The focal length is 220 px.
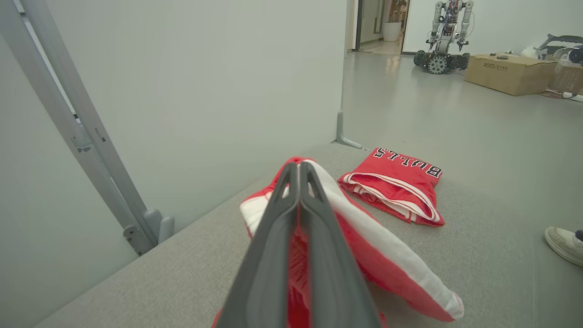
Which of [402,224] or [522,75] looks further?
[522,75]

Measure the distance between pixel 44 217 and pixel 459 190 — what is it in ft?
2.384

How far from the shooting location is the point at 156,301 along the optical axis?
0.252 m

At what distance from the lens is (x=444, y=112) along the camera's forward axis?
163.7cm

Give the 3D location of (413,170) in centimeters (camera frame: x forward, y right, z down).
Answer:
(41.7, 23.3, 2.5)

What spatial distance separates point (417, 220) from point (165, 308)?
365 millimetres

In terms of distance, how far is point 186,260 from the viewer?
0.295 meters

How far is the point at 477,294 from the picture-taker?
26.4 cm

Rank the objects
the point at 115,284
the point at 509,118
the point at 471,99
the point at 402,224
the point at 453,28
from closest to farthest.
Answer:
the point at 115,284 → the point at 402,224 → the point at 509,118 → the point at 471,99 → the point at 453,28

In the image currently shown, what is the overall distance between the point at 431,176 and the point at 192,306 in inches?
16.76

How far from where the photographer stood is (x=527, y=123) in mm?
1461

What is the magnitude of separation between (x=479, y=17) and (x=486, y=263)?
3.363 meters

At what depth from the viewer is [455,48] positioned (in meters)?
2.640

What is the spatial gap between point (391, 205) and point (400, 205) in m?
0.016

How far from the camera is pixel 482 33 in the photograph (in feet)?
8.089

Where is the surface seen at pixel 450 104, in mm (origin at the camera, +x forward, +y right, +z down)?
(1780, 1307, -439)

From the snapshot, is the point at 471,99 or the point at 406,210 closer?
the point at 406,210

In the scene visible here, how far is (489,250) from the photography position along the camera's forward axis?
315 mm

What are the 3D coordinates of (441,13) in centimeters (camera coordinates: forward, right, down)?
(270.1, 190.4, -182.6)

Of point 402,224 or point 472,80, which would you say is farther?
point 472,80

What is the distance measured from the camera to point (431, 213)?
1.105 ft

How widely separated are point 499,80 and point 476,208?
2441 mm

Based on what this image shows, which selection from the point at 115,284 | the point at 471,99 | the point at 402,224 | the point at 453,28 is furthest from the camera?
the point at 453,28
